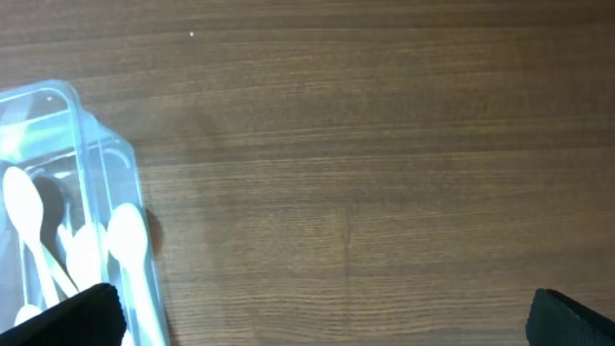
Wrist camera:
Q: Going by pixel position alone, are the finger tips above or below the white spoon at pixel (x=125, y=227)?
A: Below.
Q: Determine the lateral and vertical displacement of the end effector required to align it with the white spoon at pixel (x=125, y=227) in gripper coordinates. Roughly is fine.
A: Left: 0.17m, down: 0.13m.
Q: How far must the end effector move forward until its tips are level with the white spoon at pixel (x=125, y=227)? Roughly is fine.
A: 0.22m.
